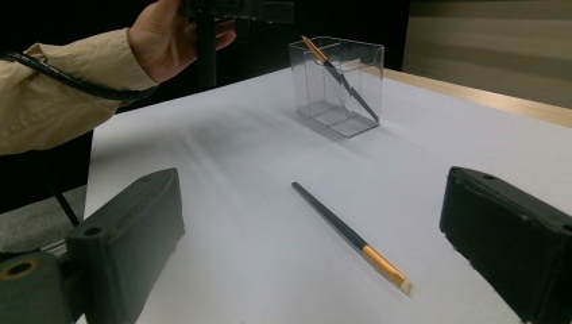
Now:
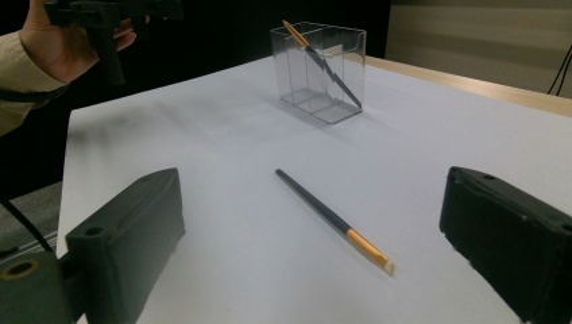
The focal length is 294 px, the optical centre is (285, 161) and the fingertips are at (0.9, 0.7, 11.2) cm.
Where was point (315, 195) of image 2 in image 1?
[330, 209]
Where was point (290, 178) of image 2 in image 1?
[306, 192]
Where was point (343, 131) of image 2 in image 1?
[359, 145]
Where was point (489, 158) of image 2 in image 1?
[499, 169]
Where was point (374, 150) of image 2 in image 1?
[390, 164]
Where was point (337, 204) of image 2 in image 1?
[353, 219]
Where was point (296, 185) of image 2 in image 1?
[312, 199]
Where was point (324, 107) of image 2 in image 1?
[341, 120]
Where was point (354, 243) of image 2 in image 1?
[371, 260]
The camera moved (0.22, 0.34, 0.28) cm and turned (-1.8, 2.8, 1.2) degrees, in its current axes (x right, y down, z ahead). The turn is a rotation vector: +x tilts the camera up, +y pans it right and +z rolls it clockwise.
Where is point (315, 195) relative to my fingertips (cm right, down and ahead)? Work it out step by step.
Match in image 1: (330, 209)
Lens distortion: small
With the camera's turn undone = (330, 209) rotated by (1.8, -2.8, -1.2) degrees = (316, 198)
Parallax in y = 198 − 195 = 3 px, too small to triangulate
Depth ≈ 26.6 cm
Right of the camera = (x − centre x) × depth ÷ focal length = (315 − 285) × 26.6 ÷ 294 = 2.7 cm
Down from the camera = (y − centre y) × depth ÷ focal length = (195 − 161) × 26.6 ÷ 294 = 3.1 cm
From the fingertips = (right, down, depth) − fingertips = (2.7, 3.1, 26.6) − (0.9, 0.7, 11.2) = (1.8, 2.4, 15.4) cm
Between the fingers? no
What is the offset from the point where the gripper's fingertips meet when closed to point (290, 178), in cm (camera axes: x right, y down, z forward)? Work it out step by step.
Match in image 1: (306, 192)
Lens distortion: small
With the camera's turn undone = (306, 192) rotated by (1.8, -2.8, -1.2) degrees = (292, 182)
Parallax in y = 182 − 178 = 4 px, too small to triangulate
Depth ≈ 28.2 cm
Right of the camera = (x − centre x) × depth ÷ focal length = (290 − 285) × 28.2 ÷ 294 = 0.5 cm
Down from the camera = (y − centre y) × depth ÷ focal length = (178 − 161) × 28.2 ÷ 294 = 1.6 cm
From the fingertips = (right, down, depth) − fingertips = (0.5, 1.6, 28.2) − (0.9, 0.7, 11.2) = (-0.4, 0.9, 17.0) cm
Between the fingers? no
